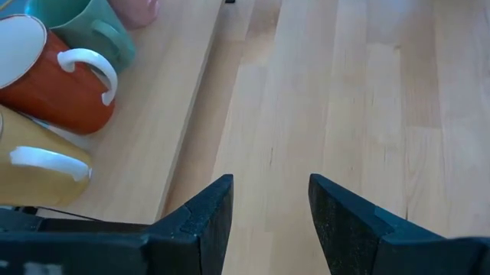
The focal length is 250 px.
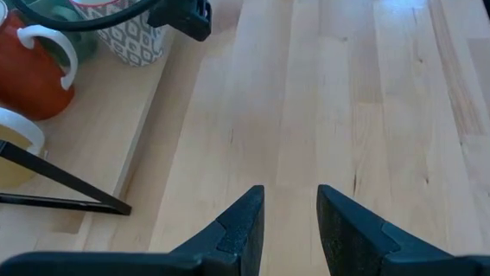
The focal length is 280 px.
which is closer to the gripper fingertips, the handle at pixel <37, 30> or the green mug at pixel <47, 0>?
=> handle
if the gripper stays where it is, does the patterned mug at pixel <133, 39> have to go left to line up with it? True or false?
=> False
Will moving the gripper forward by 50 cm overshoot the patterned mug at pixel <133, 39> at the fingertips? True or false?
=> True
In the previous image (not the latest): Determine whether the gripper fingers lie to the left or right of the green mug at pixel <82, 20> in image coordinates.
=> right
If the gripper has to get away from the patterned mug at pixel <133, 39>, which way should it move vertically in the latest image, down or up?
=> down
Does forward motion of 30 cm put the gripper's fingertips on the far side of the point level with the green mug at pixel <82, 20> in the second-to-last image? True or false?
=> True
